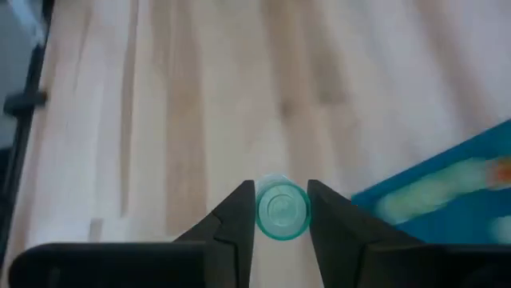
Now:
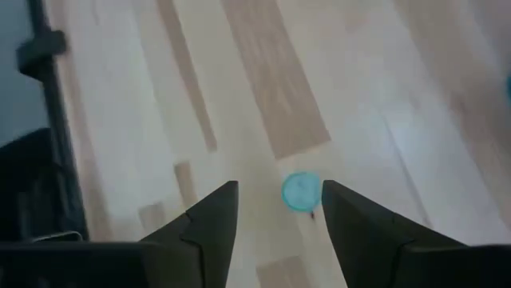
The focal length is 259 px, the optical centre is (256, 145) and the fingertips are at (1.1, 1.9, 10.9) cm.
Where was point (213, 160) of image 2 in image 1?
[121, 224]
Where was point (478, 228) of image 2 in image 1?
out of view
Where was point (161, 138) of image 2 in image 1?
[89, 195]
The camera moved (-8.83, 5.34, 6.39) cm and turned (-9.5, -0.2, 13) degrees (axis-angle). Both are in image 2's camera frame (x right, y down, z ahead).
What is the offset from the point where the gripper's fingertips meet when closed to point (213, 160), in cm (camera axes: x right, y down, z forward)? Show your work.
Same point in image 1: (121, 224)
Lens distortion: small
Without the rotation = (121, 224) rotated by (9.5, 0.2, -13) degrees = (144, 206)
Disparity in x = 144 − 213 = -69 px
Pixels from centre = 144 − 256 = -112 px
Depth = (focal length × move right − pixels from centre × move ahead) ÷ disparity = (259 × (-8.83) − (-112) × 6.39) ÷ (-69) = (-2286.97 − (-715.68)) ÷ (-69) = -1571.29 ÷ (-69) = 22.8 cm
Right of the camera = (x − centre x) × depth ÷ focal length = (213 − 256) × 22.8 ÷ 259 = -3.8 cm
Down from the camera = (y − centre y) × depth ÷ focal length = (160 − 145) × 22.8 ÷ 259 = 1.3 cm
From the fingertips = (right, down, depth) − fingertips = (-3.8, 1.3, 22.8) − (1.1, 1.9, 10.9) = (-4.9, -0.6, 11.9) cm
Would closing now pinch that exact spot? no
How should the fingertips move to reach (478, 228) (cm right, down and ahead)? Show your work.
Same point in image 1: out of view, so can't triangulate
Depth ≈ 17.6 cm
Right of the camera ≈ 15.3 cm
Down from the camera ≈ 5.7 cm
From the fingertips = (right, down, depth) − fingertips = (15.3, 5.7, 17.6) − (1.1, 1.9, 10.9) = (14.2, 3.8, 6.7) cm
Would closing now pinch that exact spot? no
